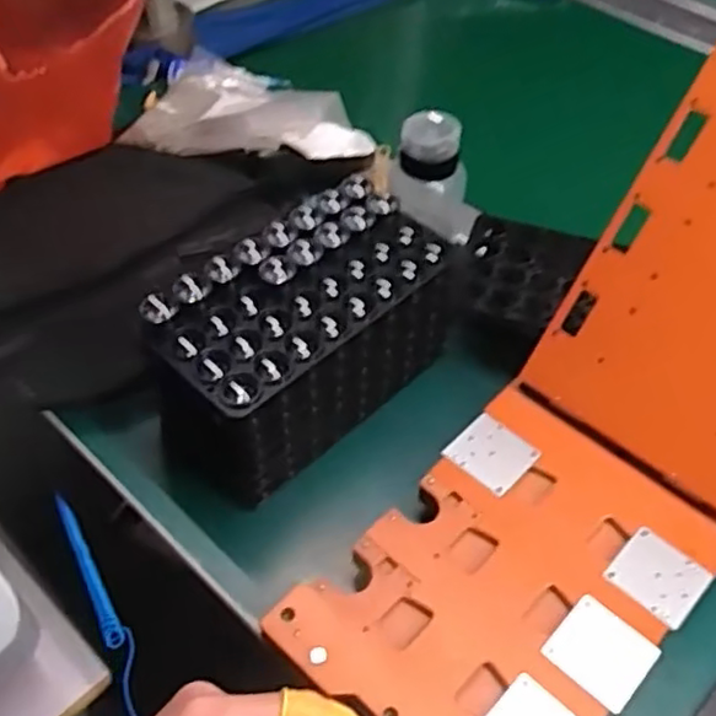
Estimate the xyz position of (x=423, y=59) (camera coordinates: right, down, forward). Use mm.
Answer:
(79, -360, 946)

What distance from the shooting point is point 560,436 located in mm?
498

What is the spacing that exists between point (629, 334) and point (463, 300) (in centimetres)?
12.6

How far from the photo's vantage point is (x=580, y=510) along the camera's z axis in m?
0.466

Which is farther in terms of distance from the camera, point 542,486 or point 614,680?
point 542,486

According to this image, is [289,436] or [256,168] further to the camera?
[256,168]

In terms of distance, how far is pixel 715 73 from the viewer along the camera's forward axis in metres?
0.442

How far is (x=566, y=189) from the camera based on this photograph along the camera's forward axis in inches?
37.74

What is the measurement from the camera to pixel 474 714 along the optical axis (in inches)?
15.40

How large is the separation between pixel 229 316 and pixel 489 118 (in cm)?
60.5

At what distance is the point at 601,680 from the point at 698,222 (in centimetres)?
26.3

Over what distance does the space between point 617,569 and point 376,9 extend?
74.3cm

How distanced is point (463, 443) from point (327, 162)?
30.6 cm

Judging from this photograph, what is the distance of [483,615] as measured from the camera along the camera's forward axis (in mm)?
424

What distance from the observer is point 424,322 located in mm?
535

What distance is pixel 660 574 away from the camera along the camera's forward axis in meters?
0.438

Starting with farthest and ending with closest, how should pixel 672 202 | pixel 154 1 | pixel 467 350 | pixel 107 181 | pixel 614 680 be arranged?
pixel 154 1
pixel 107 181
pixel 467 350
pixel 672 202
pixel 614 680

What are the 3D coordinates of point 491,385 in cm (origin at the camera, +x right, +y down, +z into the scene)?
(9.2, 1.9, 53.3)

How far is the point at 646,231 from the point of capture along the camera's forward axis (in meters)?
0.467

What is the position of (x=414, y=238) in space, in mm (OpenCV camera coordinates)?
(38, -79, 517)

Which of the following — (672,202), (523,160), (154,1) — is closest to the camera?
(672,202)

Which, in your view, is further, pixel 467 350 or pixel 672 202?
pixel 467 350

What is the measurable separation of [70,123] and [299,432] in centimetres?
38.5
